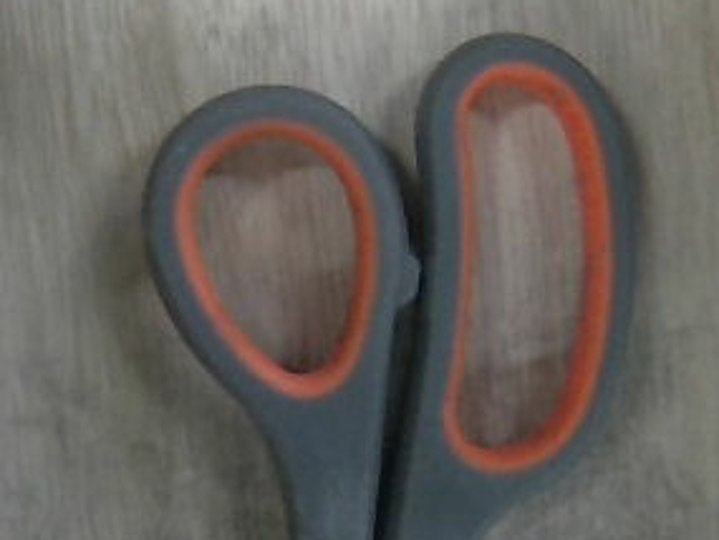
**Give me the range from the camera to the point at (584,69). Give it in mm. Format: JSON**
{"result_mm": 193}

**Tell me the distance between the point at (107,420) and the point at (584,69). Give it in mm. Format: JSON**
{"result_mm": 96}

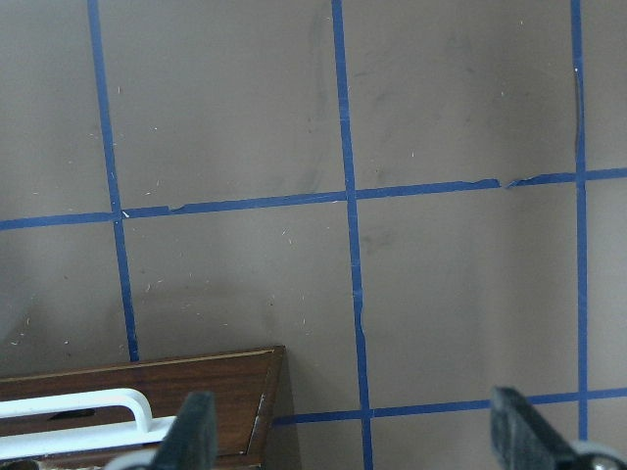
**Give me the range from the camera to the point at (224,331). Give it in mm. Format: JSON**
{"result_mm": 486}

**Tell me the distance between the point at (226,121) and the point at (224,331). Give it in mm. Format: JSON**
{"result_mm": 219}

